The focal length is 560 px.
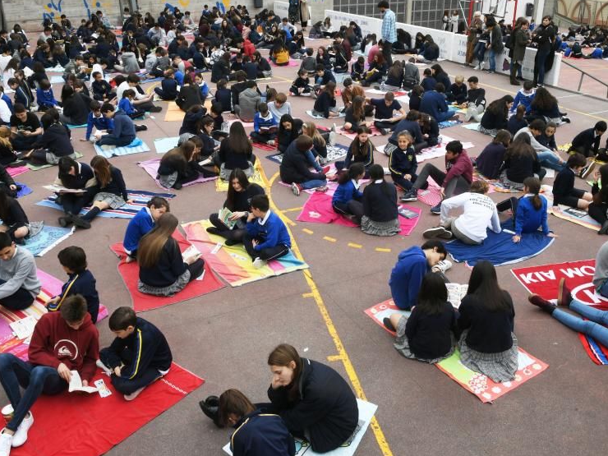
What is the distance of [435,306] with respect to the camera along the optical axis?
644 centimetres

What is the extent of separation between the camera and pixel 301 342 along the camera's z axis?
722 centimetres

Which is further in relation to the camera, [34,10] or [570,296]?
[34,10]

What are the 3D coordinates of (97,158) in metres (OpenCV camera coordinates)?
(-3.77, -1.28, 10.35)

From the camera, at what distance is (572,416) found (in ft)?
19.7

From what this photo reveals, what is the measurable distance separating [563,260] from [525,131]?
177 inches

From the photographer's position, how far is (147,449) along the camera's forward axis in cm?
571

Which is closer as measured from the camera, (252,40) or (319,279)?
(319,279)

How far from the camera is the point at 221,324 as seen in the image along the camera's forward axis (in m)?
7.58

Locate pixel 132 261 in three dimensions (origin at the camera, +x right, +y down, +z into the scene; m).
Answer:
(-2.70, 0.53, 8.98)

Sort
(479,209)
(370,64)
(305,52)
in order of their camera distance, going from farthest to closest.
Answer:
1. (305,52)
2. (370,64)
3. (479,209)

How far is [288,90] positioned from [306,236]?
35.4 ft

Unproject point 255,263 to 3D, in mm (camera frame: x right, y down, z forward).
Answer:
(-744, 546, 8812)

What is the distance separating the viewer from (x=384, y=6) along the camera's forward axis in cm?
2326

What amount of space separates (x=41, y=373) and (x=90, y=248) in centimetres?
385

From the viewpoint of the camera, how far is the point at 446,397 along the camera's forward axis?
6278mm

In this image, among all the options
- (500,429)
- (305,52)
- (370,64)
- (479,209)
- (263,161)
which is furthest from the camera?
(305,52)

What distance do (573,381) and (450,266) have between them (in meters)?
2.71

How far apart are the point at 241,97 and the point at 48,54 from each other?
36.3 ft

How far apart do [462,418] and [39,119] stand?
1303 centimetres

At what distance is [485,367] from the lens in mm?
6556

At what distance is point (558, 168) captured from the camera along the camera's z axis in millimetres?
12615

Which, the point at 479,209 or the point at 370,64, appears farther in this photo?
the point at 370,64
